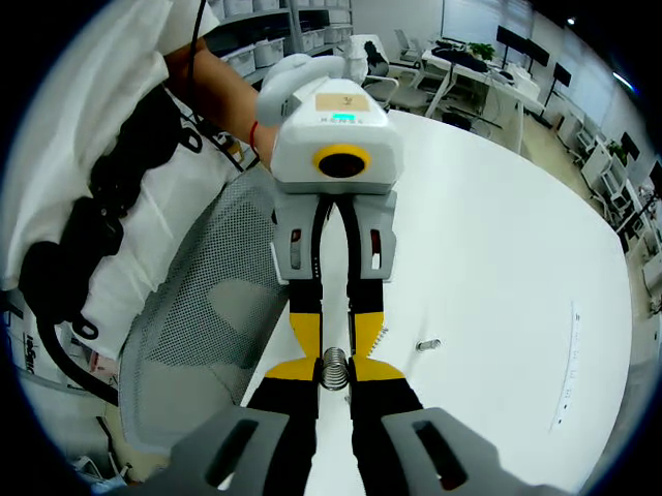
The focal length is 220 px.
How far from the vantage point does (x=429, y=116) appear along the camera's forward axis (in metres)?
1.55

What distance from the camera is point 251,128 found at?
0.18 meters

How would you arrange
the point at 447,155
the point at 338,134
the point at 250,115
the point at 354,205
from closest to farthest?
the point at 338,134 → the point at 354,205 → the point at 250,115 → the point at 447,155

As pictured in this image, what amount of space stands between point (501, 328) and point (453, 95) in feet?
8.05

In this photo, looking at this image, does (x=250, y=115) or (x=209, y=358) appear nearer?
(x=250, y=115)

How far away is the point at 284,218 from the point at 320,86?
0.292ft

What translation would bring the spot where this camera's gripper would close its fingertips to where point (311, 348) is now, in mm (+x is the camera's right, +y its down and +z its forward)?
(-20, 2, 14)

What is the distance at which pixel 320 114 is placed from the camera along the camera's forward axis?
3.28 inches

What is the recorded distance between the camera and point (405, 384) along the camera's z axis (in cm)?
7.3

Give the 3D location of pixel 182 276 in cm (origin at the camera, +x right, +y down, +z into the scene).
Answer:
(-19.8, 2.6, 23.2)

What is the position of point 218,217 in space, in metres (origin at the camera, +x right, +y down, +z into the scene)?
(-0.154, -0.051, 0.256)

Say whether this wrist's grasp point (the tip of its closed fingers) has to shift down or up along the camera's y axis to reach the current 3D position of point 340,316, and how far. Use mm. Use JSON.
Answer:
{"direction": "down", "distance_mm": 25}

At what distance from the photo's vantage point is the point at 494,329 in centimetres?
26.7

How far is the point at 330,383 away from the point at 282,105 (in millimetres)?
148

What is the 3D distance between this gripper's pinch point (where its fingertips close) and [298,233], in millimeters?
86

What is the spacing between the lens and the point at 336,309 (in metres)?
0.31

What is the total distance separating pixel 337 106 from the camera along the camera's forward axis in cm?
8.5

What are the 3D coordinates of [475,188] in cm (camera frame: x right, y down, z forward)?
(31.2, -15.1, 39.7)

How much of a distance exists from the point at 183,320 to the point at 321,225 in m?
0.24

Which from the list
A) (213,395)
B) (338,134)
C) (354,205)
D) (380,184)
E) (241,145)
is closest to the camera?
(338,134)

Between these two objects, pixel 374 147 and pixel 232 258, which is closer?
pixel 374 147

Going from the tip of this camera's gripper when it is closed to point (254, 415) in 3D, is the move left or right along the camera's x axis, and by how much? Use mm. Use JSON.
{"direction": "left", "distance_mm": 29}

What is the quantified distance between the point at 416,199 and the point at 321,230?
0.30 meters

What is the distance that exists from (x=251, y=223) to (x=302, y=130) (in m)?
0.24

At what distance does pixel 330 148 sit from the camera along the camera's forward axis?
0.09 m

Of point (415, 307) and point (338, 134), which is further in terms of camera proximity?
point (415, 307)

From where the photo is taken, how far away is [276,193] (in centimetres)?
14.5
